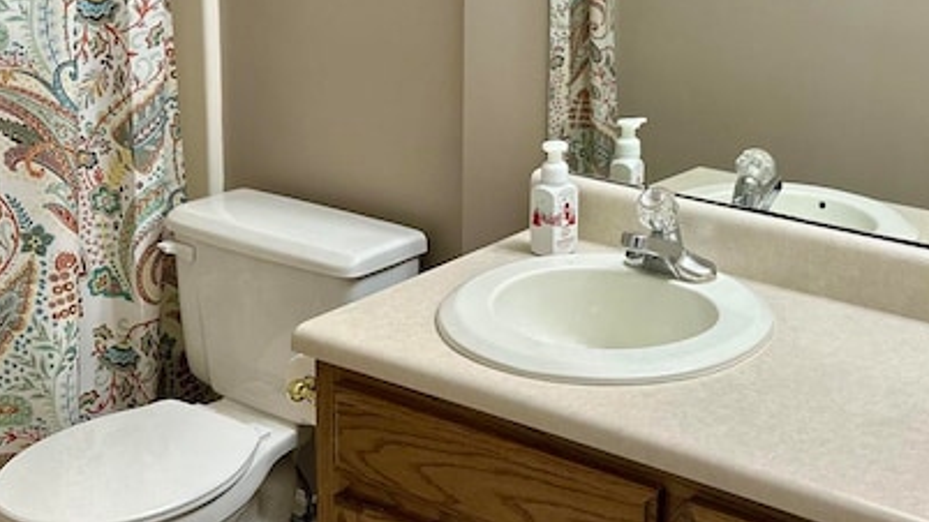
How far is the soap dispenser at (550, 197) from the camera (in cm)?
210.5
